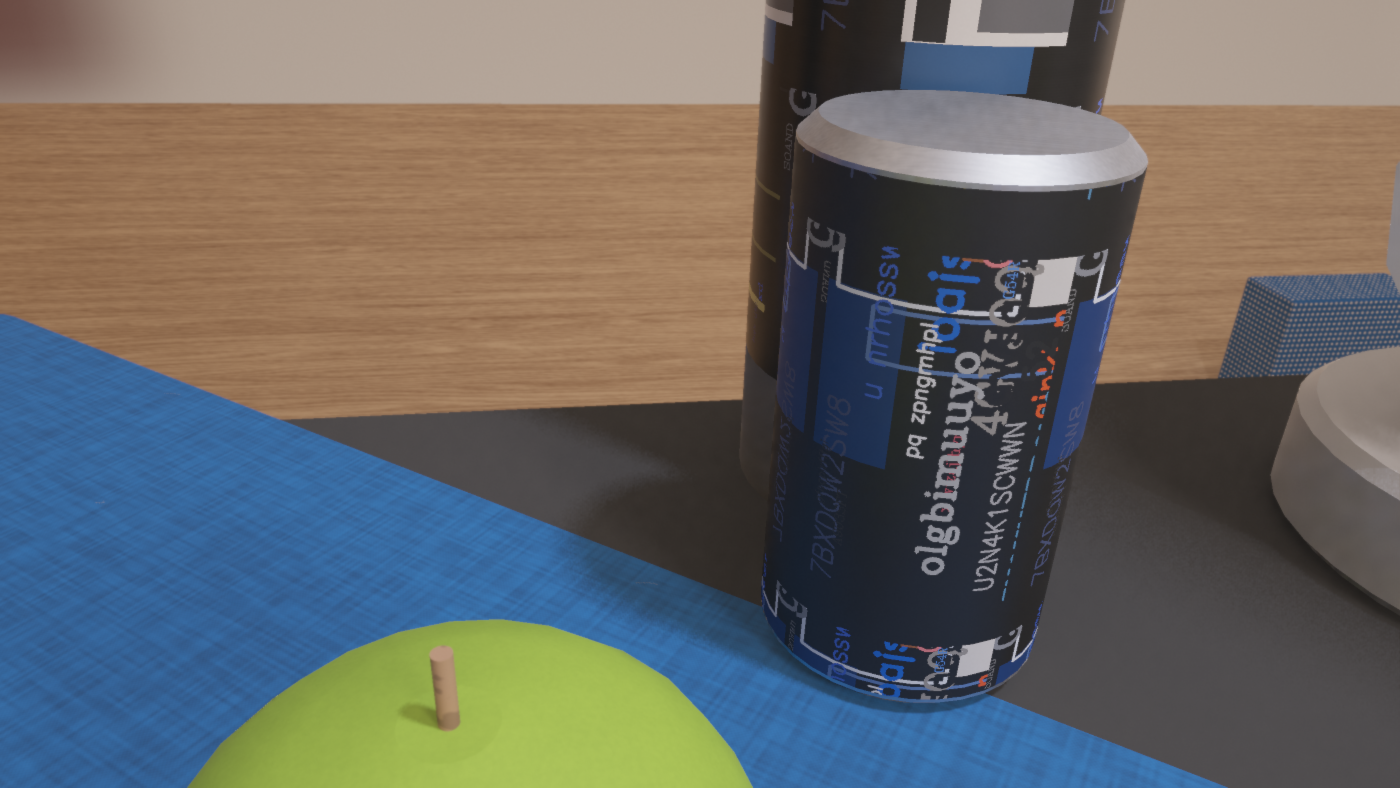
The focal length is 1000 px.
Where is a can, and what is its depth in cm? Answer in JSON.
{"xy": [936, 378], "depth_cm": 18.2}
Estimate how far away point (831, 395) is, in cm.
19.5
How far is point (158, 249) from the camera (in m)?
2.611
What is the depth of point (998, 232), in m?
0.169
